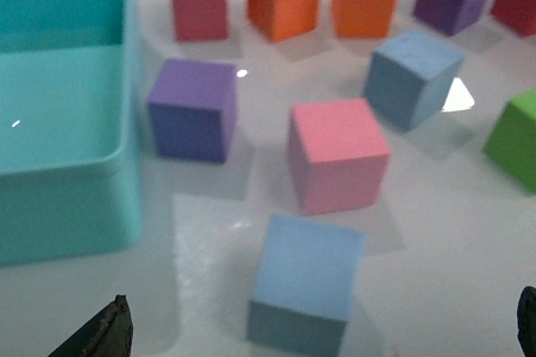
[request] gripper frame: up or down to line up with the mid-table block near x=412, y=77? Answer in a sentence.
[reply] To aim directly at the mid-table block near x=412, y=77, the end effector must shift, in its own frame, down.
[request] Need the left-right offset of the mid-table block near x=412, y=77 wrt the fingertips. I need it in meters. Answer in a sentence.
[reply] Centering the tool tip on the mid-table block near x=412, y=77 calls for a sideways translation of 0.112 m right.
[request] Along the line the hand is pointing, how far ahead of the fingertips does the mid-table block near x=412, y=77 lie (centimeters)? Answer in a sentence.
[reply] Measured along the approach axis, the fingertips are short of the mid-table block near x=412, y=77 by 31.3 cm.
